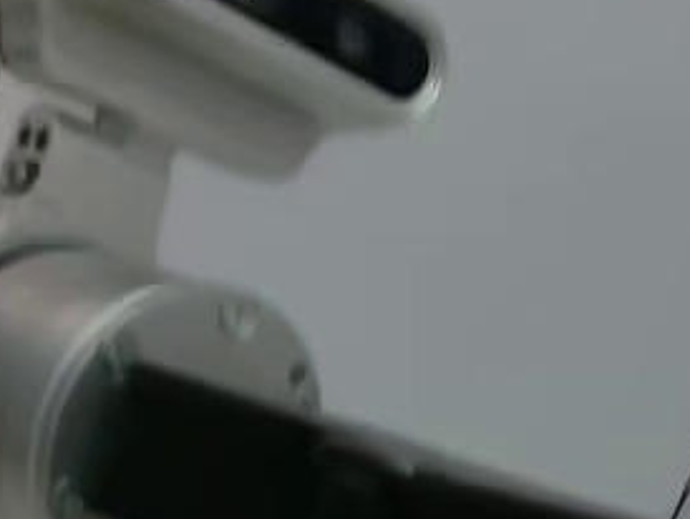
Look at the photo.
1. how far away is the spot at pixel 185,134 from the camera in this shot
33.0 cm
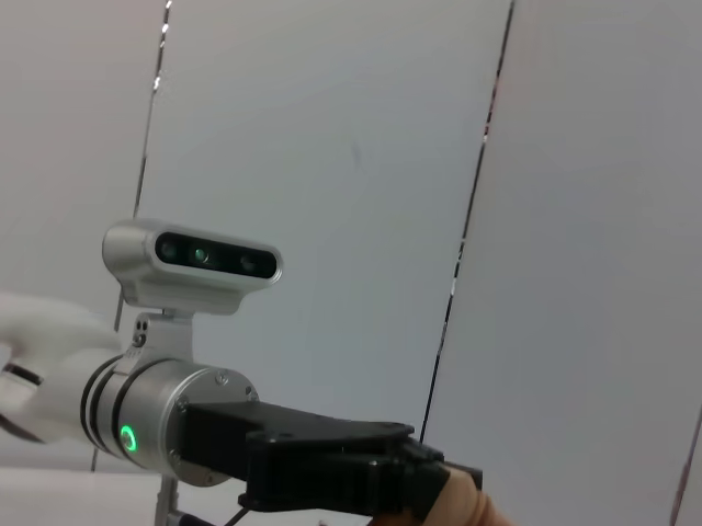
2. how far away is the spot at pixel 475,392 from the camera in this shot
82.9 cm
